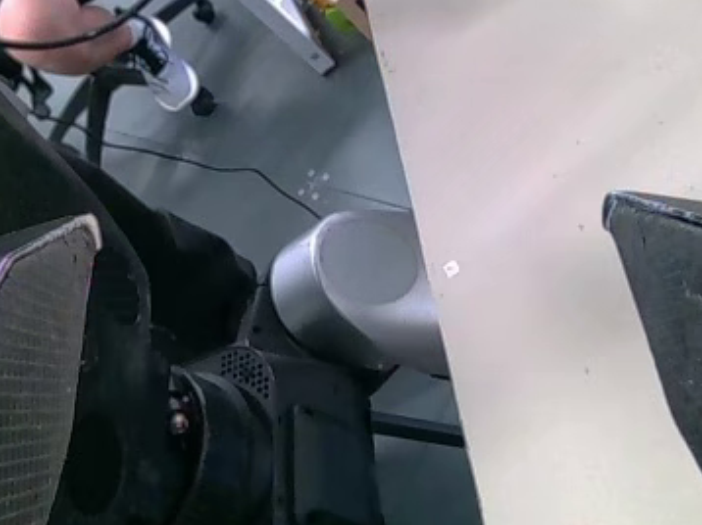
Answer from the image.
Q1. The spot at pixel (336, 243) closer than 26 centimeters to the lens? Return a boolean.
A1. False

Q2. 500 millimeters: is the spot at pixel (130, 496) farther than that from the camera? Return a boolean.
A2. False

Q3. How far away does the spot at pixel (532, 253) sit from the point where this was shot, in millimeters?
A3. Roughly 224 millimeters.

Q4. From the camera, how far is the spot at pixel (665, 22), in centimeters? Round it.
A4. Somewhere near 23 centimeters.

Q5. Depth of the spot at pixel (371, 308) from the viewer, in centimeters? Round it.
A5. Somewhere near 41 centimeters.

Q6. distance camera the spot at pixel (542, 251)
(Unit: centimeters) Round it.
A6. About 22 centimeters from the camera.

